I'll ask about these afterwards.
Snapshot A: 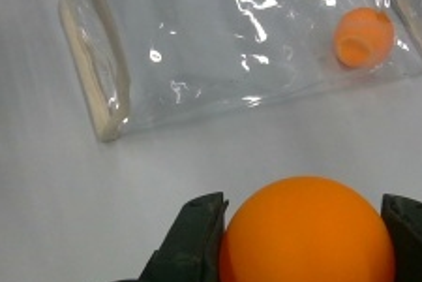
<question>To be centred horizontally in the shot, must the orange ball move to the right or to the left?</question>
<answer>left</answer>
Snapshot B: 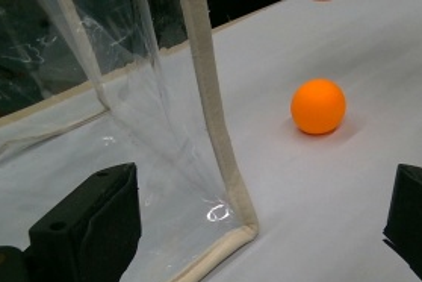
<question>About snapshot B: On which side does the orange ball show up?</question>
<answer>right</answer>
